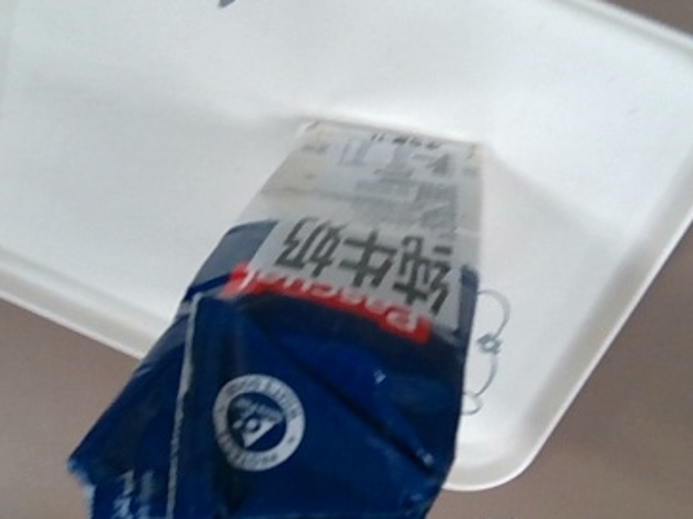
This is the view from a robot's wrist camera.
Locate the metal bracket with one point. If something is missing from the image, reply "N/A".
N/A
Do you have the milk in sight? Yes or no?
Yes
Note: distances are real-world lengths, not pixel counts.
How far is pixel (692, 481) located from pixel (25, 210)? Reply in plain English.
Just about 33.4 cm.
